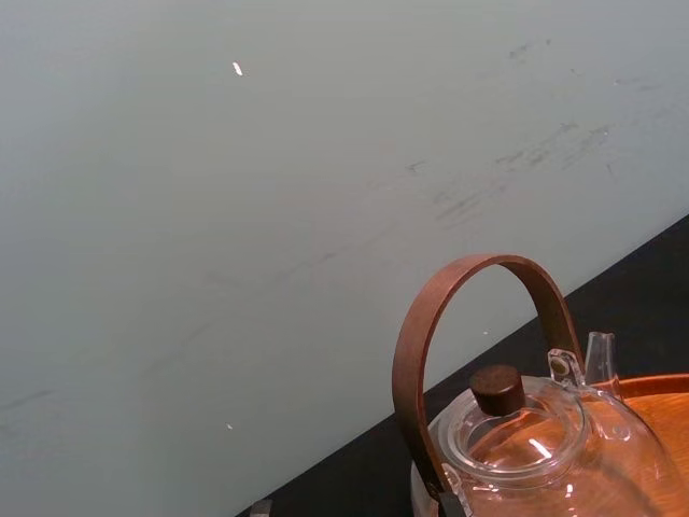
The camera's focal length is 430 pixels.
Which is further into the scene, the surface at (525, 47) or the surface at (96, 285)?
The surface at (525, 47).
So is the surface at (478, 234) further from the camera than 80 cm, would you say? (Y/N)
N.
How far back from the lens is the surface at (381, 225)?
~40.9 cm.
How far does the surface at (457, 182) lie from the point of view of this shot?
~42.7 cm.
